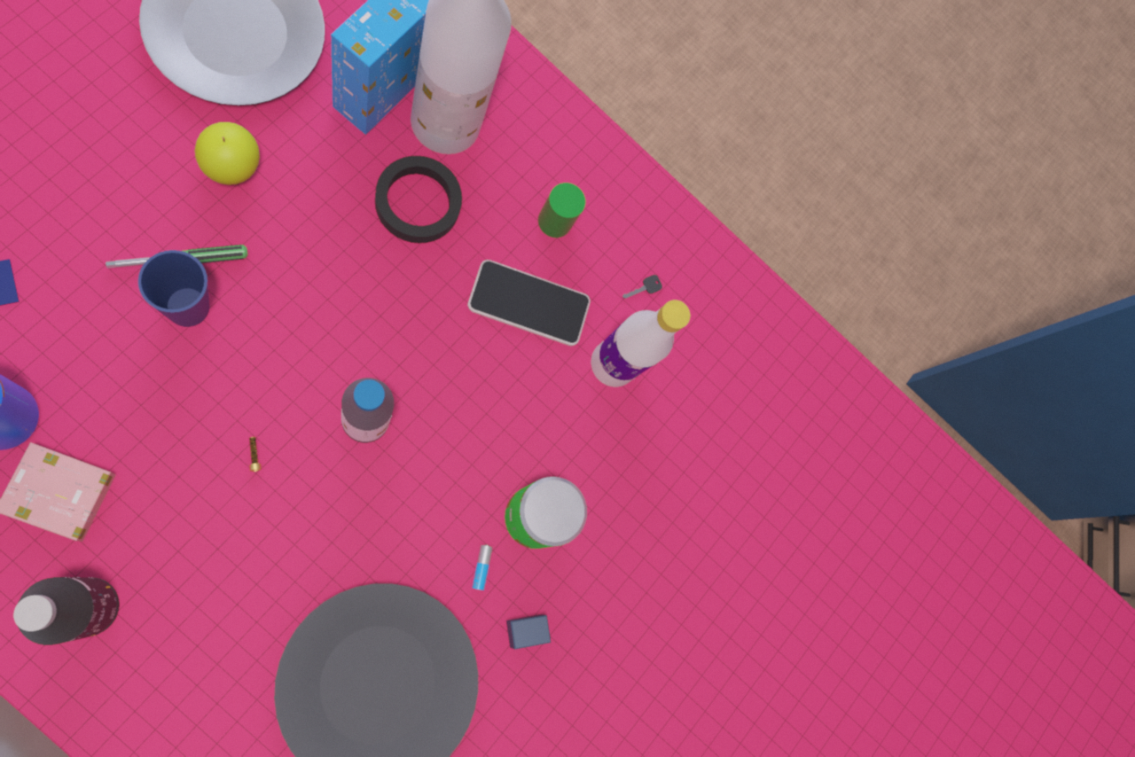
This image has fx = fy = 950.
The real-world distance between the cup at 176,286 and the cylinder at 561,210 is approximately 44.9 cm.
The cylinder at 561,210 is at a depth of 113.7 cm.
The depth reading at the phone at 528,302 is 117.0 cm.
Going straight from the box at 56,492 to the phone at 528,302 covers 55.8 cm.
